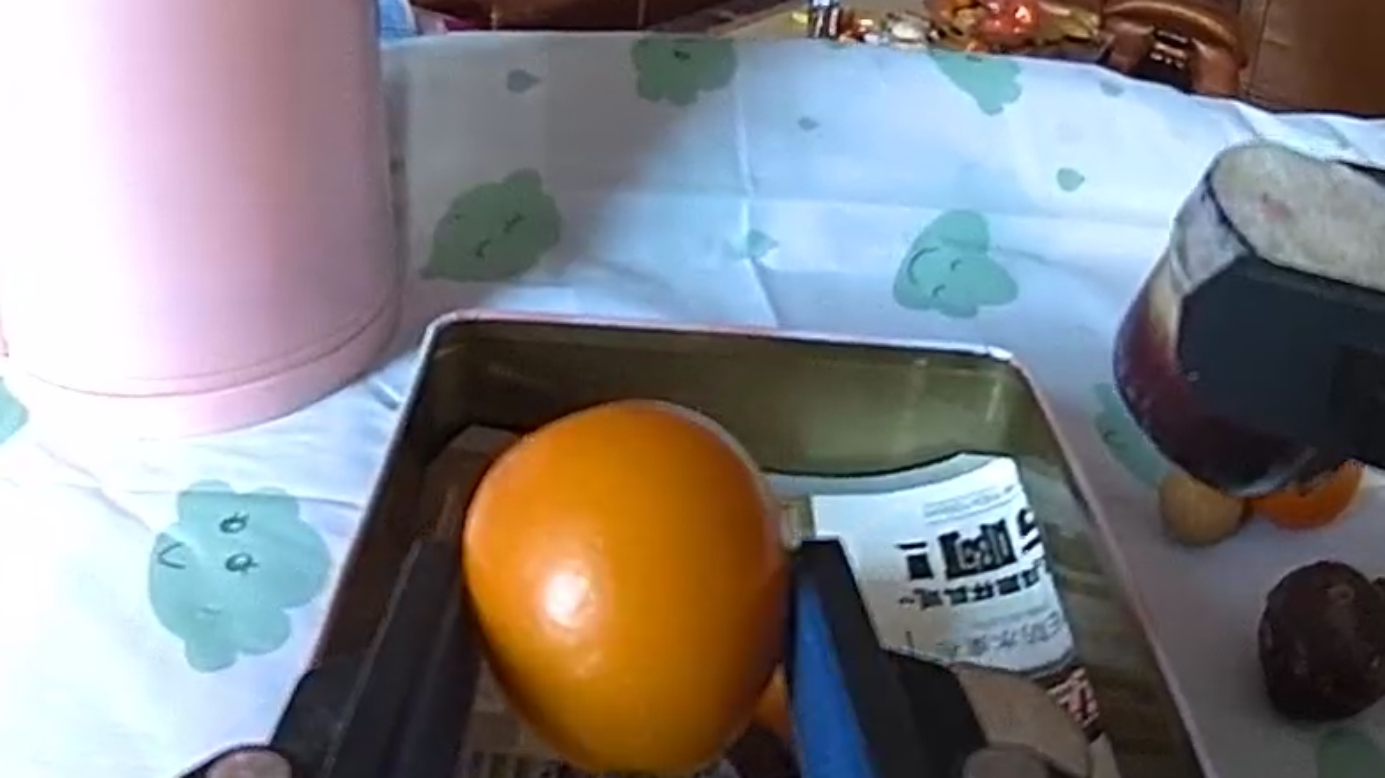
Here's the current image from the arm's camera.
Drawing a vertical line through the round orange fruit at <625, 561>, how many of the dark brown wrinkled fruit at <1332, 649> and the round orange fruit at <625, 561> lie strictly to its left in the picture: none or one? none
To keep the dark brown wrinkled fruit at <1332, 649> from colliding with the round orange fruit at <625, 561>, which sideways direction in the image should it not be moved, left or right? left
